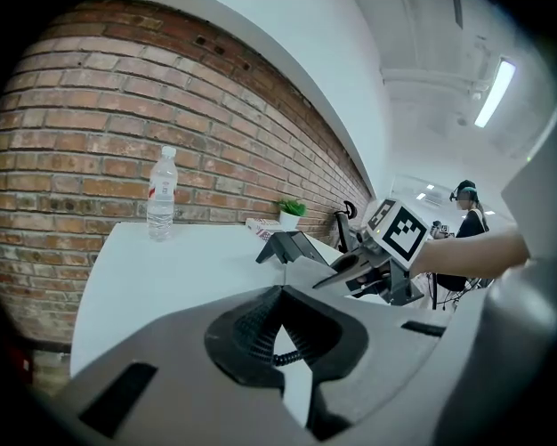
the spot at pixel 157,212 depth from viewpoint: 24.7 cm
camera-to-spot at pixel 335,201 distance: 125.1 cm
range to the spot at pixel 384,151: 162.9 cm
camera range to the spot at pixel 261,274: 30.7 cm
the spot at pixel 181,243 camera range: 31.2 cm
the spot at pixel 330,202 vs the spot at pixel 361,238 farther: The spot at pixel 330,202
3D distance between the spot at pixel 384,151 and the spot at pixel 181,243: 261.0 cm
